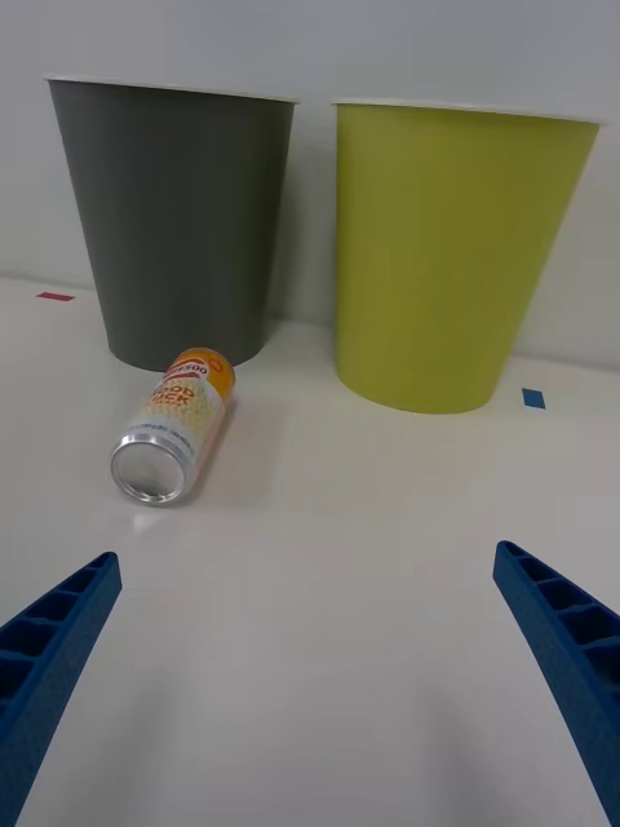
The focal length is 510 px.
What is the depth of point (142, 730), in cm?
20.3
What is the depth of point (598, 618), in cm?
11.6
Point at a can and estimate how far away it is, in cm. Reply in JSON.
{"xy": [171, 441], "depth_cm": 29.6}
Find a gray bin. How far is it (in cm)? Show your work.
Position in the image: (180, 220)
Edge pixels: (141, 367), (171, 88)
Size in the image = sqrt((171 - 141)^2 + (367 - 88)^2) = 281 px
Actual size: about 22.9 cm
Depth = focal length * actual size / size in the image = 510 * 22.9 / 281 = 41.6 cm
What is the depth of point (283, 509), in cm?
32.3
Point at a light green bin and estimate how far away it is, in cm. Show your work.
Position in the image: (439, 246)
Edge pixels: (439, 412), (469, 110)
Size in the image = sqrt((469 - 439)^2 + (412 - 110)^2) = 303 px
Actual size: about 22.7 cm
Depth = focal length * actual size / size in the image = 510 * 22.7 / 303 = 38.2 cm
